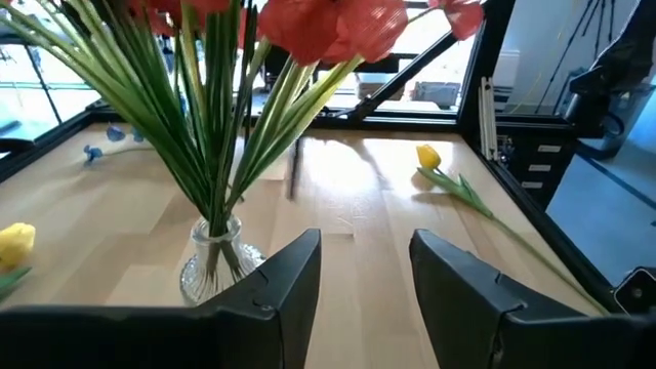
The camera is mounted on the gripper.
How far apart sideways are the gripper tips and the yellow flower at pixel 16,235, and in what direction in cm? Leave out the unit. Positive means left. Answer: +32.1
Forward gap along the gripper's pointing direction between gripper tips and the yellow flower at pixel 16,235 in cm? Leave out the unit. Answer: 19.2
